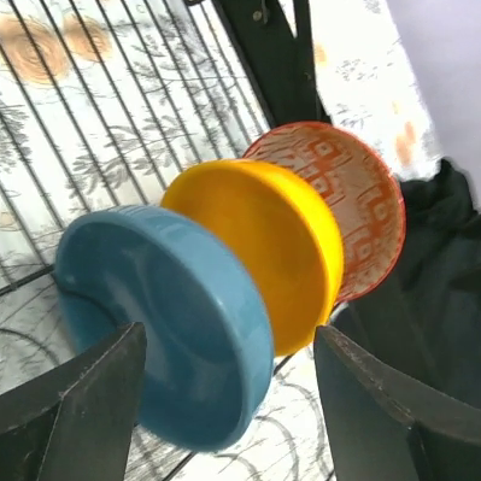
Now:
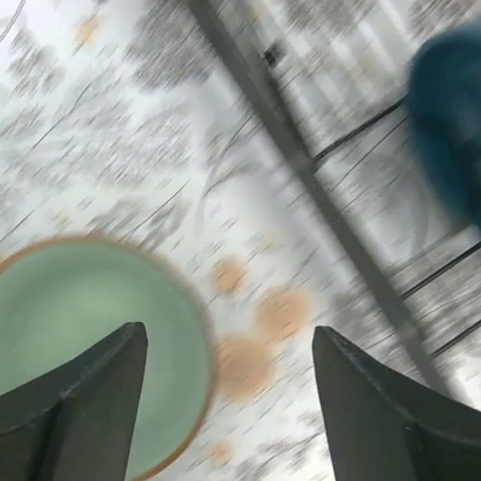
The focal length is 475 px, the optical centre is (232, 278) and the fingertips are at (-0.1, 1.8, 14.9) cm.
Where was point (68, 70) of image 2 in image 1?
out of view
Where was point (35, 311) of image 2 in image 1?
out of view
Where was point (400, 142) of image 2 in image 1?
[46, 308]
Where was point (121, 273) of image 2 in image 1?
out of view
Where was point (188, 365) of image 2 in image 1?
out of view
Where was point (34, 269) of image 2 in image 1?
out of view
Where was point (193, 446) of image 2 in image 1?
out of view
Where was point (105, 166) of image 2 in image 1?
out of view
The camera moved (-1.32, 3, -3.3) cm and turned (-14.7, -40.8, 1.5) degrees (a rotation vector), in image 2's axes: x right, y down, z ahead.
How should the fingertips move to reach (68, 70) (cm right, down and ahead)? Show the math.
Match in image 1: out of view, so can't triangulate
Estimated depth ≈ 27.3 cm
Right of the camera ≈ -9.6 cm
Down from the camera ≈ -12.1 cm
From the fingertips = (right, down, depth) − fingertips = (-9.6, -12.1, 27.3) − (-0.1, 1.8, 14.9) = (-9.5, -13.9, 12.4) cm
Between the fingers? no
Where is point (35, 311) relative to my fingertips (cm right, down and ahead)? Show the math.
Match in image 1: out of view, so can't triangulate
Estimated depth ≈ 22.2 cm
Right of the camera = (x − centre x) × depth / focal length = (35 − 232) × 22.2 / 475 = -9.2 cm
Down from the camera = (y − centre y) × depth / focal length = (311 − 278) × 22.2 / 475 = 1.5 cm
From the fingertips = (right, down, depth) − fingertips = (-9.2, 1.5, 22.2) − (-0.1, 1.8, 14.9) = (-9.1, -0.3, 7.3) cm
Between the fingers? no
